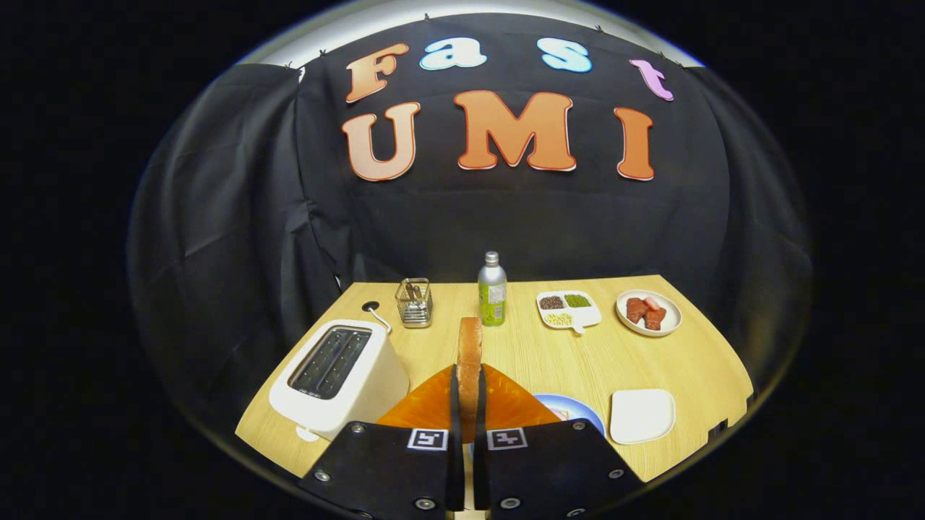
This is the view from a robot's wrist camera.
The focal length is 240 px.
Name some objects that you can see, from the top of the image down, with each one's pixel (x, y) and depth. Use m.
orange letter: [543, 118]; 0.535 m
orange letter: [358, 130]; 0.631 m
orange letter: [634, 165]; 0.554 m
green silver bottle: [491, 278]; 0.493 m
metal wire basket: [413, 296]; 0.540 m
white divided plate: [590, 315]; 0.529 m
white toaster: [348, 370]; 0.228 m
blue plate: [576, 409]; 0.278 m

